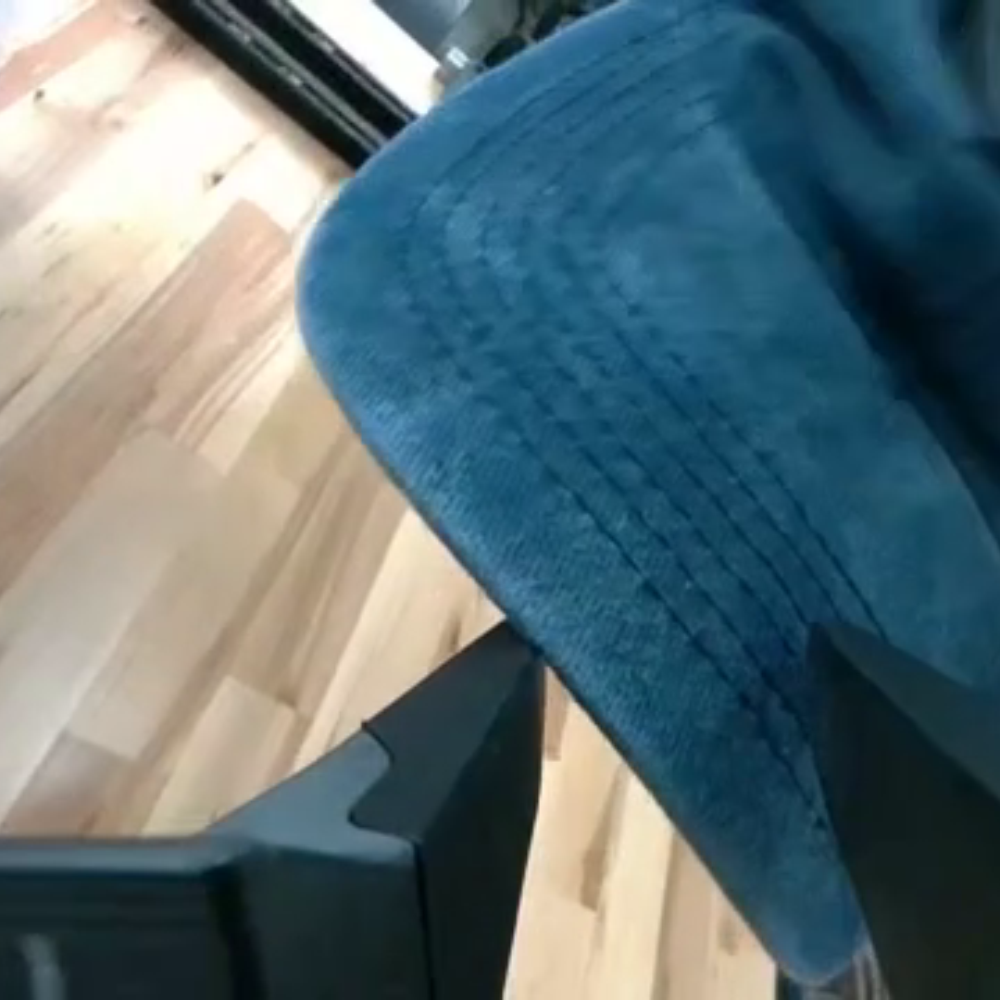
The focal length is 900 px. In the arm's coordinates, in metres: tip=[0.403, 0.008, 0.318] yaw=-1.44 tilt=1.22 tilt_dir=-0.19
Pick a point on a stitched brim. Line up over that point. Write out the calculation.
Stitched brim: pixel (634, 501)
Spot straight below the gripper: (694, 664)
Error right in the image: about -0.014 m
Error up in the image: about 0.015 m
Image right, in the arm's axes = (cos(yaw), sin(yaw)) = (cos(-1.44), sin(-1.44)) = (0.130, -0.991)
Image up, in the arm's axes = (-sin(yaw), cos(yaw)) = (0.991, 0.130)
Move = error right * image right + error up * image up = -0.014 * (0.130, -0.991) + 0.015 * (0.991, 0.130) = (0.013, 0.016) m
Target = tip + move = (0.403, 0.008) + (0.013, 0.016) = (0.416, 0.024) m
Distance to move = sqrt(0.013^2 + 0.016^2) = 0.021 m
Lined up before the move (within 0.02 m)? 0.021 >= 0.02, so no
